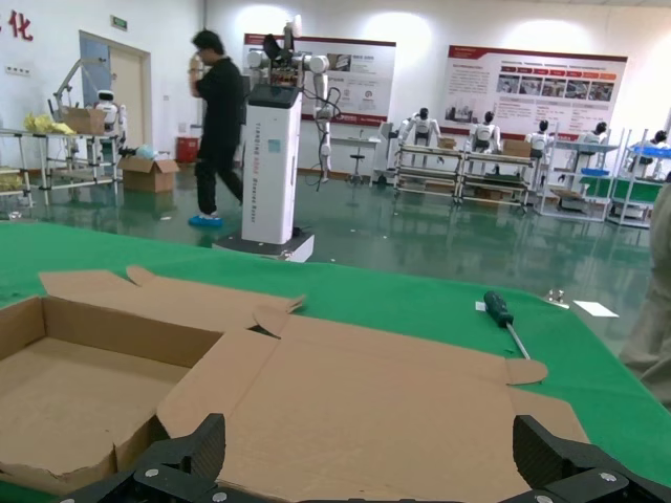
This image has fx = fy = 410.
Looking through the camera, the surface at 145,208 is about 4.2 m away.
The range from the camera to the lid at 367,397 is 0.4 m.
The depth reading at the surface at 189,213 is 4.2 m.
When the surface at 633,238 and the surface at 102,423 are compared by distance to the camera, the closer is the surface at 102,423.
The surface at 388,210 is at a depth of 5.1 m.
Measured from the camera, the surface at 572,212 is 5.9 m away.
